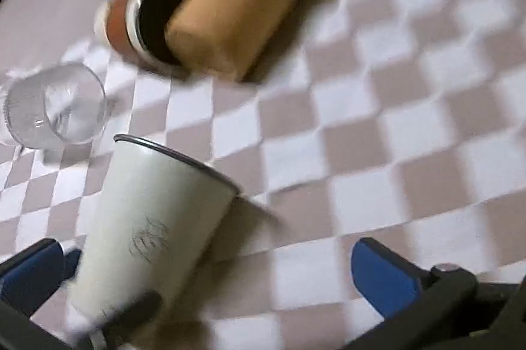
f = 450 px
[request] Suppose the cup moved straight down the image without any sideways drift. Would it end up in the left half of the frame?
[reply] Yes.
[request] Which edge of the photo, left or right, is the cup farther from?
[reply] Right.
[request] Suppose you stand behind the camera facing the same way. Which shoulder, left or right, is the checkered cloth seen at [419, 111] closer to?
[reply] Right.
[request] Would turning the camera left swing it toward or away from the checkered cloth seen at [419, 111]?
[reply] Away from.
